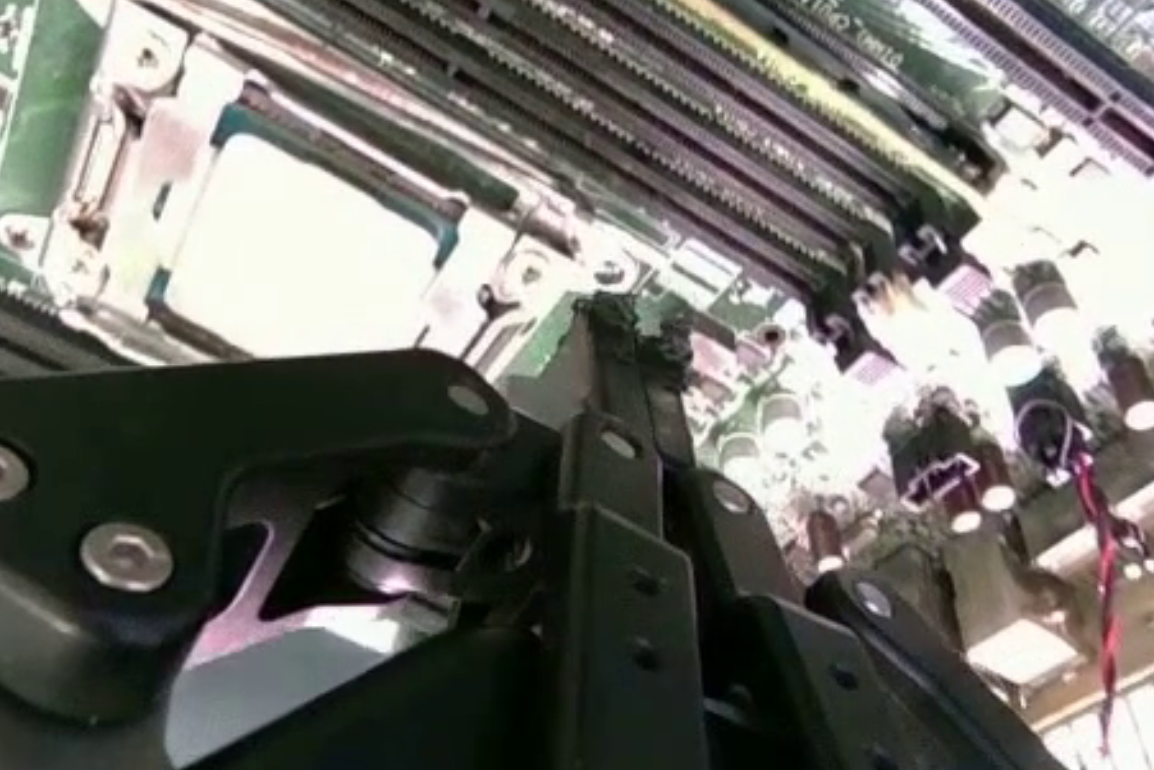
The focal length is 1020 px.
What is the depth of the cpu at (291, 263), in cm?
17.3
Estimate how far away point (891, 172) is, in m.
0.154
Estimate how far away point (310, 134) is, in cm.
16.2
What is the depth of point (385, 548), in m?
0.107
